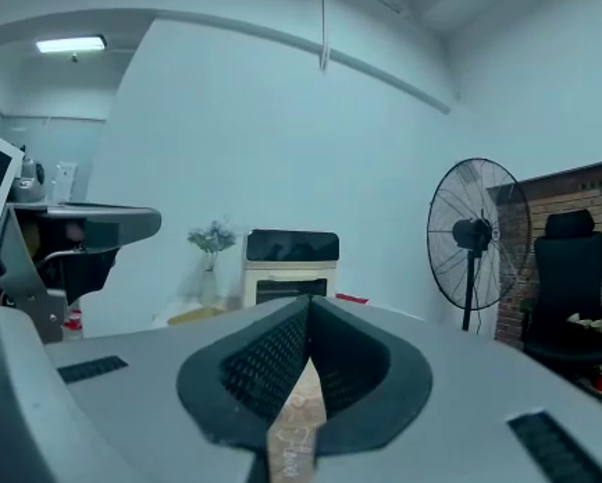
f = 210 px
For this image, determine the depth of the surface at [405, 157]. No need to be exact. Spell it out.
One hundred eighteen centimetres.
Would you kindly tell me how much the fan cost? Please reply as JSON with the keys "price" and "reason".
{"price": null, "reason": "The photo doesn't show what the fan cost, so I can't tell."}
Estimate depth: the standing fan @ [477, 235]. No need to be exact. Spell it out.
Eighty-eight centimetres.
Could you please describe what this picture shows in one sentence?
A wide-angle view from a gripper shows a room with pale walls, a cream and black countertop appliance beside a vase of flowers, a black fan on a stand, and a black chair near a brick-patterned section of wall.
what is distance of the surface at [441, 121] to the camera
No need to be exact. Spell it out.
One hundred thirty-three centimetres.
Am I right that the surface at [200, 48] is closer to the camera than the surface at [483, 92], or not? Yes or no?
Yes.
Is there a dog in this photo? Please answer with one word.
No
